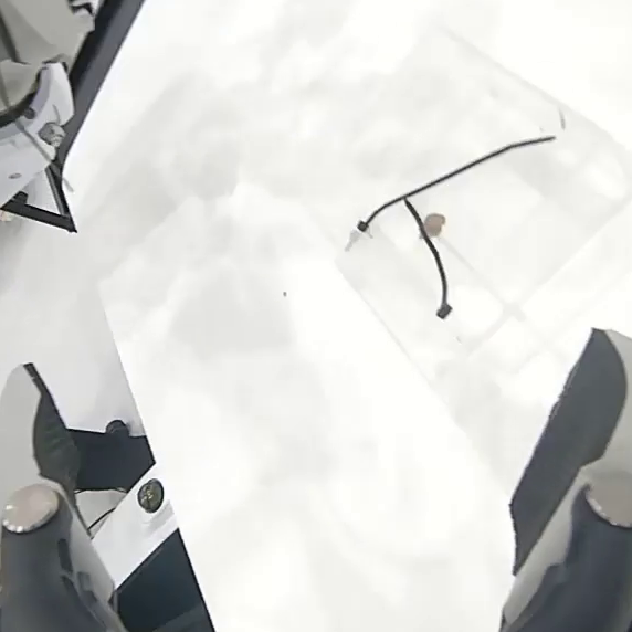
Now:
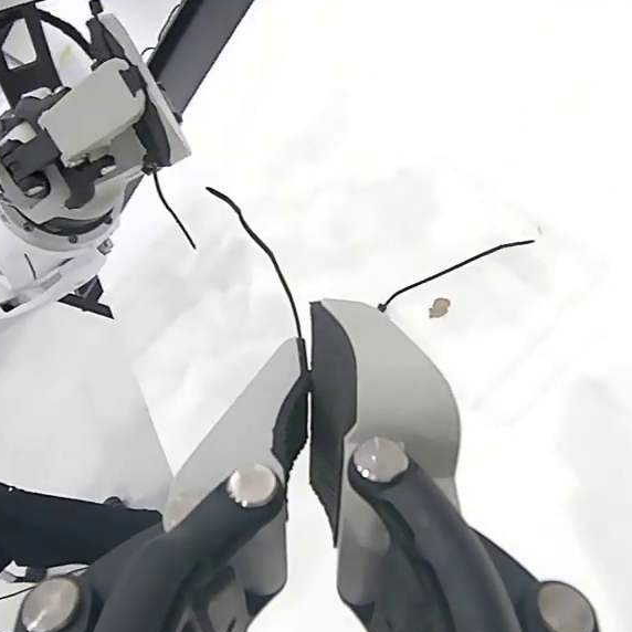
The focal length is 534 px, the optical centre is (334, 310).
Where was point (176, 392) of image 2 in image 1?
[149, 317]
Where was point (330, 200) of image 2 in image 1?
[318, 88]
